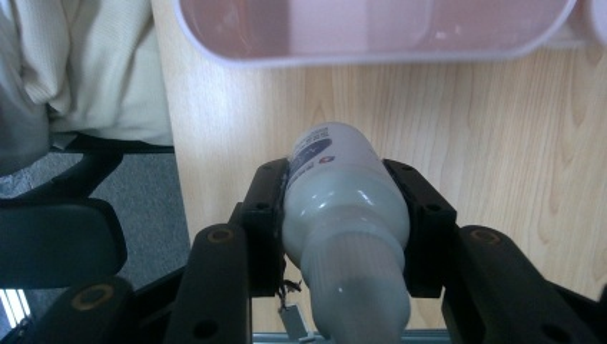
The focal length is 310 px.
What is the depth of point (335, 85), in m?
0.253
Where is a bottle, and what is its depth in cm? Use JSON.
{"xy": [347, 215], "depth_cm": 7.1}
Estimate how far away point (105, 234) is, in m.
0.285
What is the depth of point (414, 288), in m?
0.083
